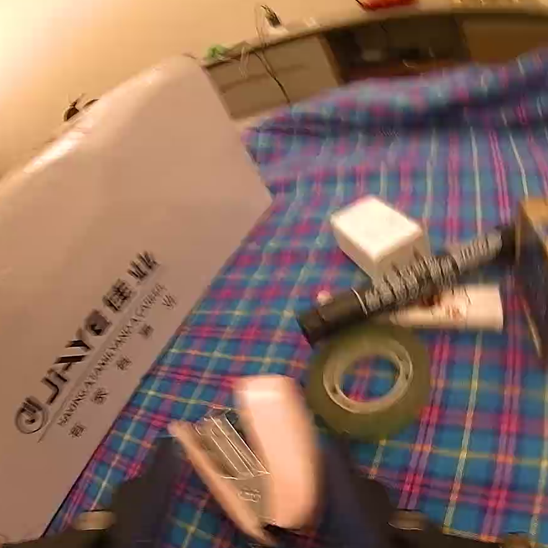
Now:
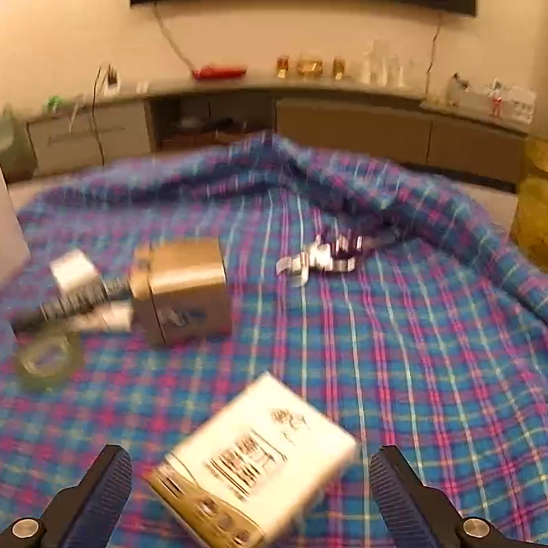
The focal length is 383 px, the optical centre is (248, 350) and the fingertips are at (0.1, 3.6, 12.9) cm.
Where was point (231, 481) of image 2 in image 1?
out of view
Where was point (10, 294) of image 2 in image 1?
[259, 262]
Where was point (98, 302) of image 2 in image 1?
[445, 279]
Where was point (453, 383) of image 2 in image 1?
out of view
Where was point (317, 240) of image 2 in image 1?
out of view
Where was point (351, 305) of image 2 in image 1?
out of view
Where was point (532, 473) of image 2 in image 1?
out of view
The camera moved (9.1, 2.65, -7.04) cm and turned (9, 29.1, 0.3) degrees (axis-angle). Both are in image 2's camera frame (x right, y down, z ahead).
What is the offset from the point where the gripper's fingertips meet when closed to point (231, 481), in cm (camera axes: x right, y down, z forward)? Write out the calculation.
Match in image 1: out of view, so can't triangulate
Depth by eye: about 11.8 cm
Right of the camera: about -0.6 cm
Down from the camera: about 4.2 cm
Offset = (right, down, depth) - fingertips = (-0.6, 4.2, 11.8) - (0.1, 3.6, 12.9) = (-0.7, 0.6, -1.1) cm
Would closing now pinch that exact spot? yes
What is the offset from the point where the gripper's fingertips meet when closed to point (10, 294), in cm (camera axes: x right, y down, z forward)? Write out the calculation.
Match in image 1: (259, 262)
Lens distortion: too large to triangulate
Depth by eye: about 26.7 cm
Right of the camera: about -19.5 cm
Down from the camera: about -4.6 cm
Offset = (right, down, depth) - fingertips = (-19.5, -4.6, 26.7) - (0.1, 3.6, 12.9) = (-19.6, -8.2, 13.8) cm
Would closing now pinch that exact spot? no
